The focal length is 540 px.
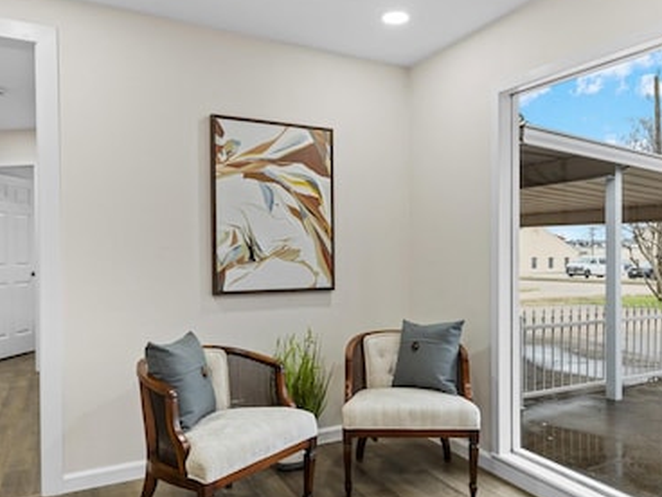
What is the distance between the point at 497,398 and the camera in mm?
3106

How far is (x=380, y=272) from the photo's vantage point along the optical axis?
3.79m

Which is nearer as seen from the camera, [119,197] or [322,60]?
[119,197]

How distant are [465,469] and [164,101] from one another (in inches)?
109

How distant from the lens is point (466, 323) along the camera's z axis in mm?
3345

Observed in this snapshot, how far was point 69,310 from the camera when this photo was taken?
115 inches

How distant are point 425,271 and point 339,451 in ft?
4.33

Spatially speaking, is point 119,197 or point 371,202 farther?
point 371,202

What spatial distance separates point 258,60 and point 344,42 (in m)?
0.56

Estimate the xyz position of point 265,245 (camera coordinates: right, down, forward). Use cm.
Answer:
(-40, -2, 338)

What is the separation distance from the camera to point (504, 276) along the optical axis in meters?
3.10

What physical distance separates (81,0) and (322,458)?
116 inches

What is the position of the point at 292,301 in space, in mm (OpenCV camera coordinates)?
(-245, 343, 3511)

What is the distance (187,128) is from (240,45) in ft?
2.07

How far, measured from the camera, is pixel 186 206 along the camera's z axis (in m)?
3.20

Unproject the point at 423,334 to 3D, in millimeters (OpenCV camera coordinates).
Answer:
(554, 506, 3179)

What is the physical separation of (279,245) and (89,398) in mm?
1356

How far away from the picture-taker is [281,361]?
3.37m

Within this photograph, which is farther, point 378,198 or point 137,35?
point 378,198

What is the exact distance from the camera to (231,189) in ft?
10.8

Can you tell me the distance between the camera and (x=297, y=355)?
349cm
